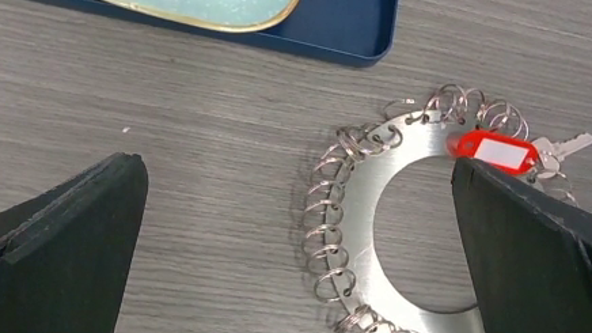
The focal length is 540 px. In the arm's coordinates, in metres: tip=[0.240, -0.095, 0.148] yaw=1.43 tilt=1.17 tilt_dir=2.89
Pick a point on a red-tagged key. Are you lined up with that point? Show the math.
Red-tagged key: at (513, 156)
Where the gripper would land if it went straight down: (236, 210)
Error right in the image: about 0.154 m
Error up in the image: about 0.030 m
Image right, in the arm's axes = (cos(yaw), sin(yaw)) = (cos(1.43), sin(1.43)) = (0.140, 0.990)
Image up, in the arm's axes = (-sin(yaw), cos(yaw)) = (-0.990, 0.140)
Move = error right * image right + error up * image up = 0.154 * (0.140, 0.990) + 0.030 * (-0.990, 0.140) = (-0.008, 0.157) m
Goal = tip + move = (0.240, -0.095) + (-0.008, 0.157) = (0.232, 0.062) m
Distance to move = sqrt((-0.008)^2 + 0.157^2) = 0.157 m
Lined up (within 0.02 m)? 0.157 >= 0.02, so no
